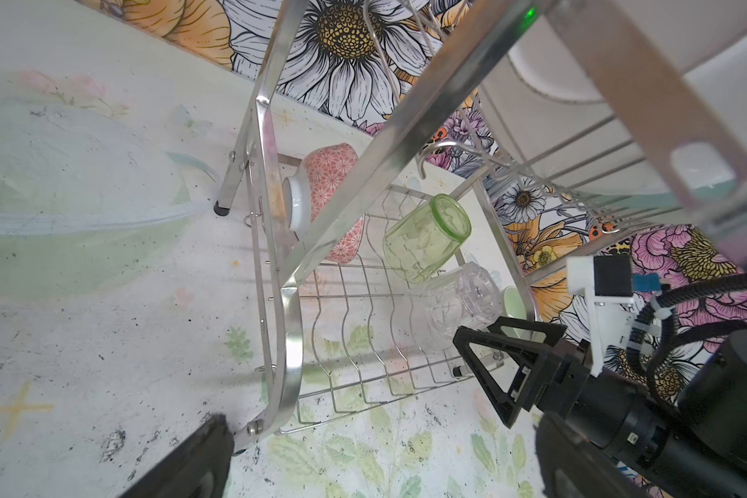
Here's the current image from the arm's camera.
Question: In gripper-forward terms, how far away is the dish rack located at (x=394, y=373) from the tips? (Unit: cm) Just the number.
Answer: 23

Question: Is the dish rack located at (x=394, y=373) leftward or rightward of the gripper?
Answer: right

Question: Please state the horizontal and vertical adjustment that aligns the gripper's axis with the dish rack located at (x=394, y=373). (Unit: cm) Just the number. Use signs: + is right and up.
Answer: 2, -21

